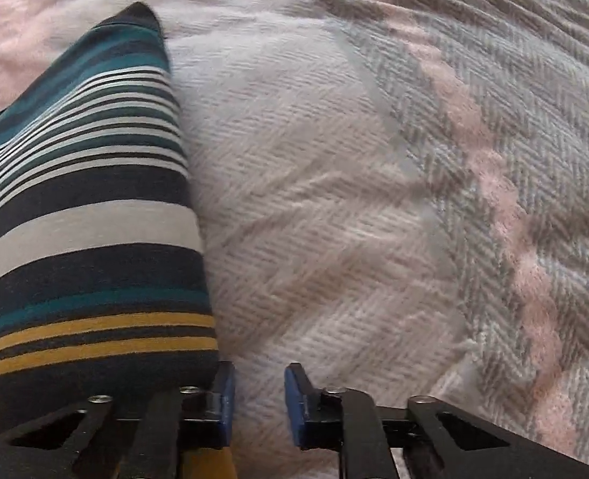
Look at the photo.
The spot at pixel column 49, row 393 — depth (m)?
0.113 m, roughly.
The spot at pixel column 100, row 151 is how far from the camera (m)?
Its depth is about 0.150 m.
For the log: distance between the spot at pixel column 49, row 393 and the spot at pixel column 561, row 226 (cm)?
That's roughly 26.8 cm.
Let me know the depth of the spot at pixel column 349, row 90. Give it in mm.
About 225 mm from the camera.
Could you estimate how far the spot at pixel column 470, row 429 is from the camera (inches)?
Estimated at 3.0 in.
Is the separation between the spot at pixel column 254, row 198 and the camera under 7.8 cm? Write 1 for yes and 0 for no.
0
